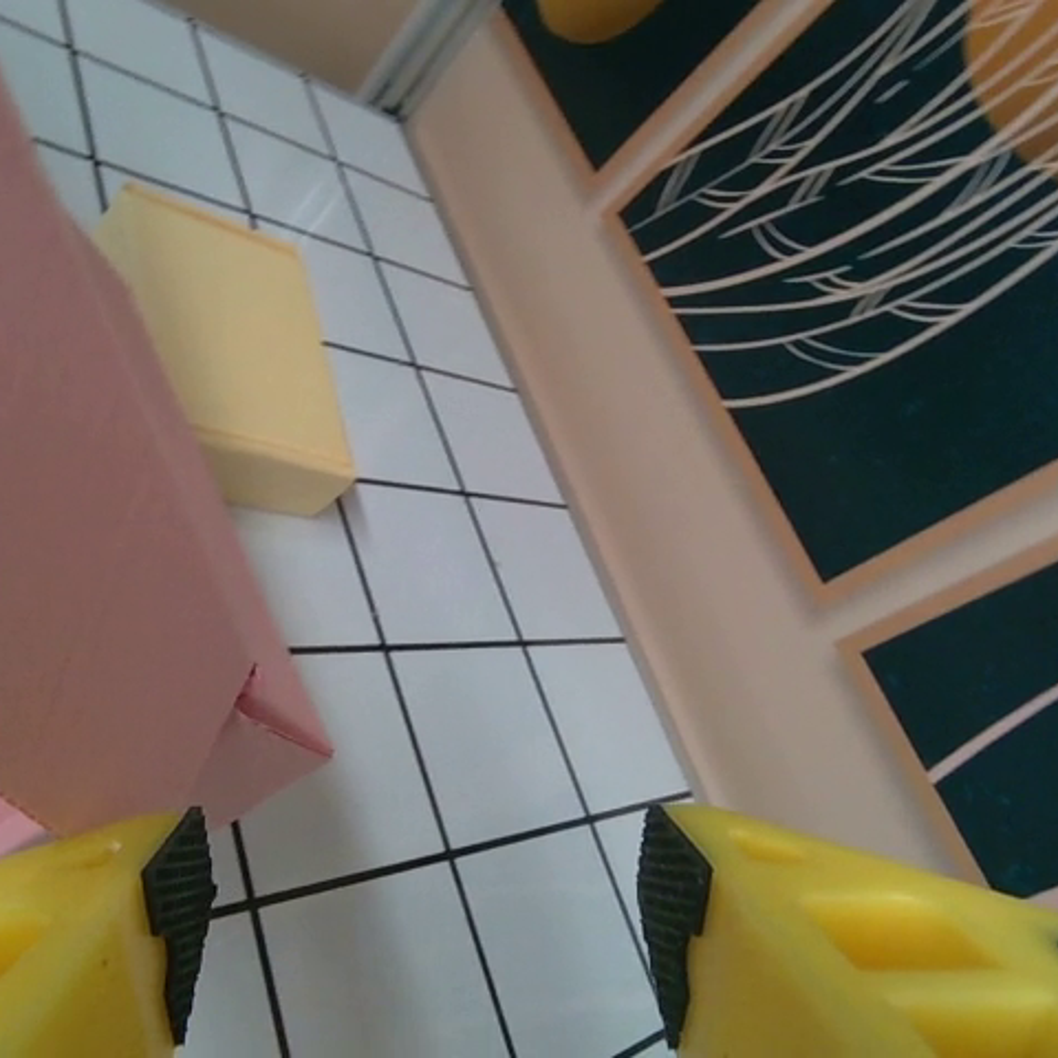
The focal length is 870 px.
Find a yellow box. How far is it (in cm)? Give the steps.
Position in the image: (232, 353)
Edges: (173, 197), (329, 506)
Size in the image = sqrt((329 - 173)^2 + (506 - 197)^2) = 346 px
True size: about 17.4 cm
Distance from the camera = focal length * true size / size in the image = 870 * 17.4 / 346 = 43.8 cm
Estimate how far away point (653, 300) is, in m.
0.603
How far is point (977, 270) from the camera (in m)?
0.455
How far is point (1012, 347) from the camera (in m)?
0.441
